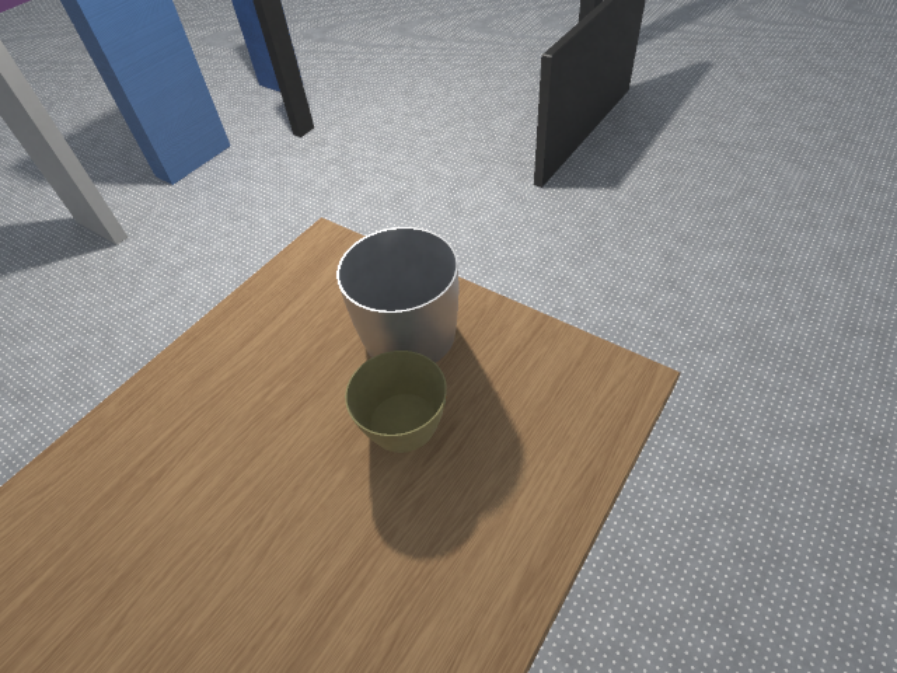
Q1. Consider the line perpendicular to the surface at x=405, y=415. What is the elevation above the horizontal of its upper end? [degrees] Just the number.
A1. 90

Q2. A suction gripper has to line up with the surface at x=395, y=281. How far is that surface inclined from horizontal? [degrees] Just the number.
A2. 84

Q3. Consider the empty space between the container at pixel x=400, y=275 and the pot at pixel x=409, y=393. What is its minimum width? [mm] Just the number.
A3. 10

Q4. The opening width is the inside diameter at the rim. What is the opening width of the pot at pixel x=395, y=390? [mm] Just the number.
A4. 98

